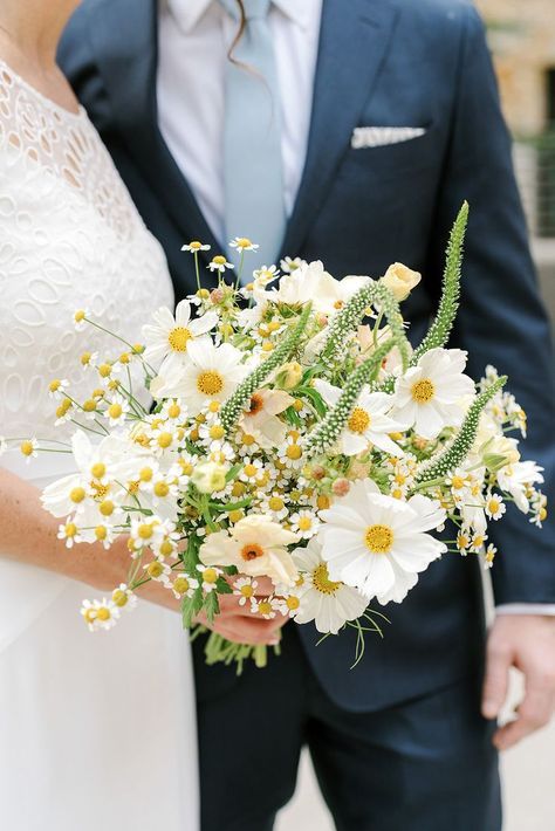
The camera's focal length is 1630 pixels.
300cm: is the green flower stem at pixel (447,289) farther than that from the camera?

No

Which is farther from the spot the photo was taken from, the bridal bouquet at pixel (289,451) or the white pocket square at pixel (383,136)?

The white pocket square sits farther back.

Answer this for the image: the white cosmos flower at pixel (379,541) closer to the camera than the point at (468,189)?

Yes

